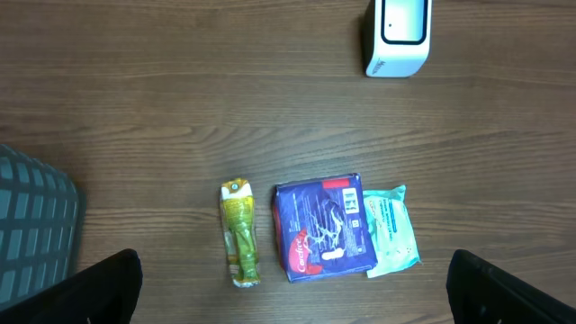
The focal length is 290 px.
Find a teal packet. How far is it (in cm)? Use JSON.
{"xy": [391, 229], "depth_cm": 41.5}
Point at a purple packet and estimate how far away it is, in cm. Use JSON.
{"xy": [322, 235], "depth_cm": 37.7}
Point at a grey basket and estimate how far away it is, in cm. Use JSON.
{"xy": [42, 206], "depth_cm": 31.3}
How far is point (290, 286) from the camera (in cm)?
41.7
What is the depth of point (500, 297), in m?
0.069
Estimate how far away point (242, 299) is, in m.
0.408
